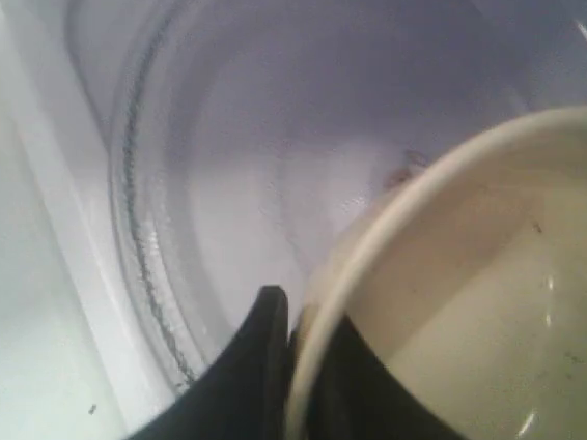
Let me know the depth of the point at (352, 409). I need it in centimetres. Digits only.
7.3

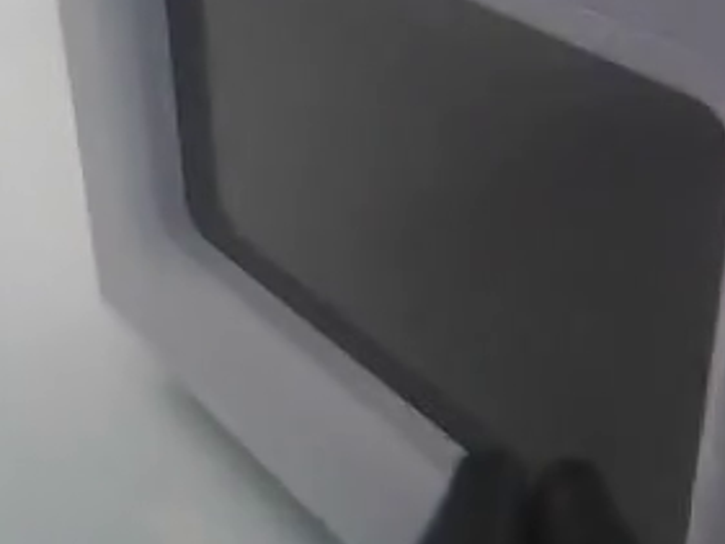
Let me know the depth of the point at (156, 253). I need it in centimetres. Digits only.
45.8

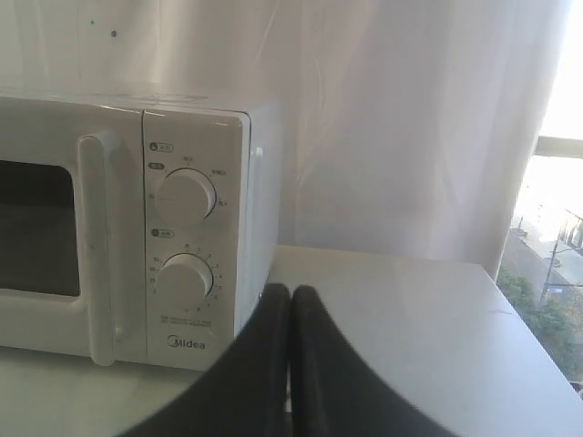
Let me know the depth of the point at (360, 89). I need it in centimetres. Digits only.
75.2

